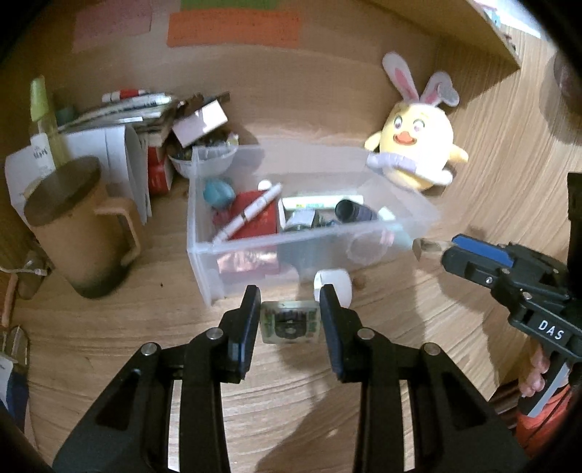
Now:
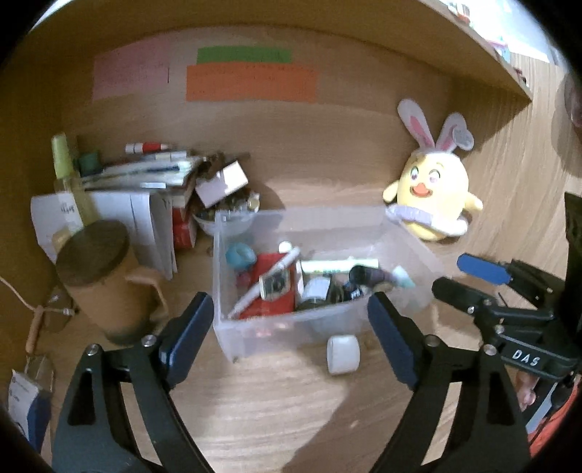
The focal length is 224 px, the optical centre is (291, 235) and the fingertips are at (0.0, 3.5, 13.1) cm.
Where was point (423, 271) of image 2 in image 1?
[408, 217]
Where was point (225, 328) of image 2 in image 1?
[200, 252]
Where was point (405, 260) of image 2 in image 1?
[390, 203]
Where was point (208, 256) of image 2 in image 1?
[184, 198]
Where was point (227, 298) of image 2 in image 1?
[203, 232]
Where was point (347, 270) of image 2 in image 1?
[332, 205]
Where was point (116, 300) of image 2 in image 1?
[84, 237]
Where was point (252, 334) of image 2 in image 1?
[231, 266]
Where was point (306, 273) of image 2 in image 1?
[288, 210]
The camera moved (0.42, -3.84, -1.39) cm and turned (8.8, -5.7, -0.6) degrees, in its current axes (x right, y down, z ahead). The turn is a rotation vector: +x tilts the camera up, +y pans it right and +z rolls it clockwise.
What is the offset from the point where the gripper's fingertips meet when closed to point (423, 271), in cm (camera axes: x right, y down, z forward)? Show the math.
Match in image 1: (408, 217)
Lens distortion: too large to triangulate
Depth by eye ≈ 25.6 cm
Right of the camera ≈ 17.6 cm
Down from the camera ≈ 4.8 cm
From the fingertips = (right, down, depth) − fingertips = (17.6, 4.8, 25.6) − (0.0, 3.5, 13.1) = (17.6, 1.3, 12.5) cm
Between the fingers? no
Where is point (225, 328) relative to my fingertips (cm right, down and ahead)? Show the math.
Match in image 1: (200, 252)
Lens distortion: too large to triangulate
Depth by eye ≈ 15.0 cm
Right of the camera ≈ -4.8 cm
Down from the camera ≈ 6.9 cm
From the fingertips = (right, down, depth) − fingertips = (-4.8, 6.9, 15.0) − (0.0, 3.5, 13.1) = (-4.8, 3.4, 1.9) cm
Between the fingers? no
